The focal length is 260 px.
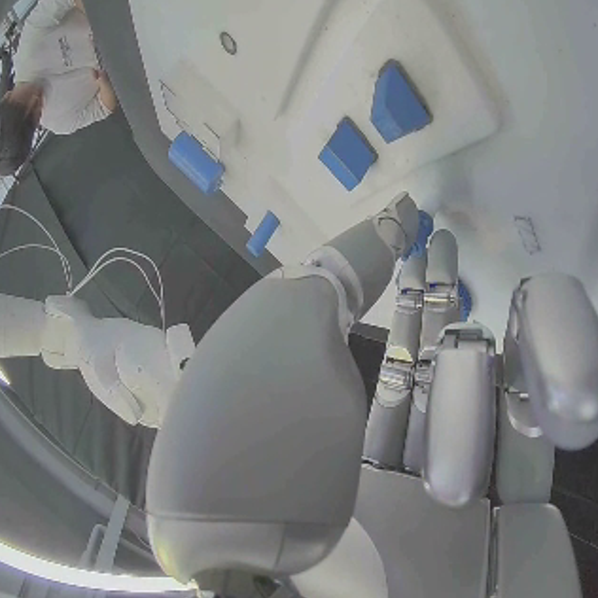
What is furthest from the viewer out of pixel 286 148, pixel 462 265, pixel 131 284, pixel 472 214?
pixel 131 284

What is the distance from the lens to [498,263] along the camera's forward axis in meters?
0.108

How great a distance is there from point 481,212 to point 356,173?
0.060 metres

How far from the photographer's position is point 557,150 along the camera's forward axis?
5.3 cm

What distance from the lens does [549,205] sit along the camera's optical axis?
0.219ft

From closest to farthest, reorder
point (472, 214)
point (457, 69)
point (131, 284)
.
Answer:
point (457, 69), point (472, 214), point (131, 284)

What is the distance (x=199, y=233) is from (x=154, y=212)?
29.6cm

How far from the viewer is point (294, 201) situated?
21.8 cm

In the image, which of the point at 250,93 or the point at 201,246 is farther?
the point at 201,246

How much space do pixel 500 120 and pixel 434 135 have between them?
2.5 cm

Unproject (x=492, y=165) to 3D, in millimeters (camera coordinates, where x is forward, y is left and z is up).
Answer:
(78, -74, 45)

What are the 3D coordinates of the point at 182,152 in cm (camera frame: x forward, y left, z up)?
(26.5, 13.5, 13.0)

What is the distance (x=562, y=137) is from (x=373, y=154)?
3.11 inches

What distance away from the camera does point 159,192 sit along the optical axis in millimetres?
1349

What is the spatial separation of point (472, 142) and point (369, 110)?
4.4 centimetres

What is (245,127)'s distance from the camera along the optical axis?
0.612ft

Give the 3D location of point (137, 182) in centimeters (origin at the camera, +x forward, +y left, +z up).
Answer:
(132.6, 95.4, 53.6)

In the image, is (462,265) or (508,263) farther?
(462,265)

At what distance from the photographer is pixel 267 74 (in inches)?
4.70

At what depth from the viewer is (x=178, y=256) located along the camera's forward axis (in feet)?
4.272

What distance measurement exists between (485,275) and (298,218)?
0.165 metres

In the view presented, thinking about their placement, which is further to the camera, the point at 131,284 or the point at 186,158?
the point at 131,284

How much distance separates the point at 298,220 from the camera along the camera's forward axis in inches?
9.43
